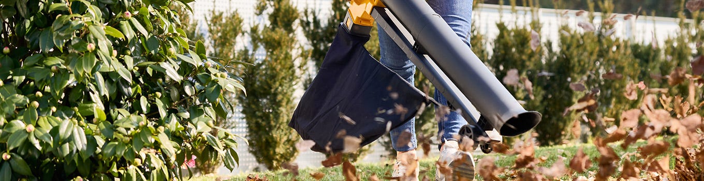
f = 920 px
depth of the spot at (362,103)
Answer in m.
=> around 3.12 m
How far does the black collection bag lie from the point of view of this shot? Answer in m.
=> around 3.16 m
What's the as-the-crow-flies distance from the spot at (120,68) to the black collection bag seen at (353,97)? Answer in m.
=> around 0.78 m
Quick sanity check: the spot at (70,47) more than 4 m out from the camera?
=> no
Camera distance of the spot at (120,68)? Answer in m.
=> around 3.04 m
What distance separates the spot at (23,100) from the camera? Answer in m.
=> around 2.92 m
